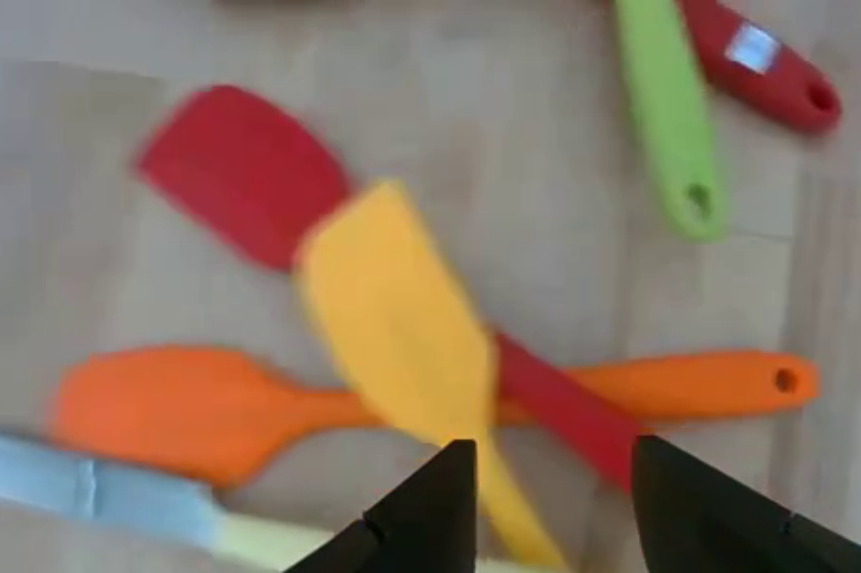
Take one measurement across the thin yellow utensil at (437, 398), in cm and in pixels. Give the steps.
Physical span: about 2.9 cm
Opposite edges: (393, 425), (494, 364)
Apparent span = sqrt((494 - 393)^2 + (425 - 364)^2) = 118 px
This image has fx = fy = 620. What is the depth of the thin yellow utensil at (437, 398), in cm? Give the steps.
Depth = focal length * physical span / apparent span = 620 * 2.9 / 118 = 15.2 cm
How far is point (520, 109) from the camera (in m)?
0.17
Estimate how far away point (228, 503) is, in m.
0.16
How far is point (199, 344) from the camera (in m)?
0.16
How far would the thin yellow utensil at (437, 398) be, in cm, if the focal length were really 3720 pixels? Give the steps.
Depth = focal length * physical span / apparent span = 3720 * 2.9 / 118 = 91.4 cm
